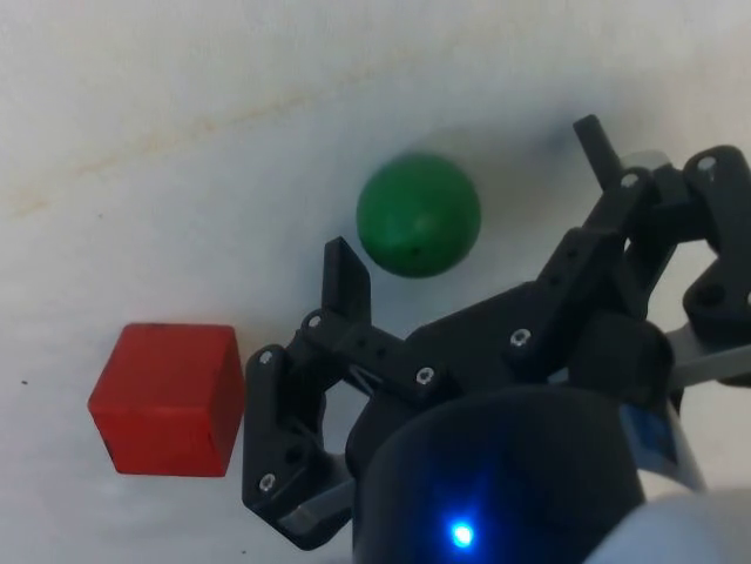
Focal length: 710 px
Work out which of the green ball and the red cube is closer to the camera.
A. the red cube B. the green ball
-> B
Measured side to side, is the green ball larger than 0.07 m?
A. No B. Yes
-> A
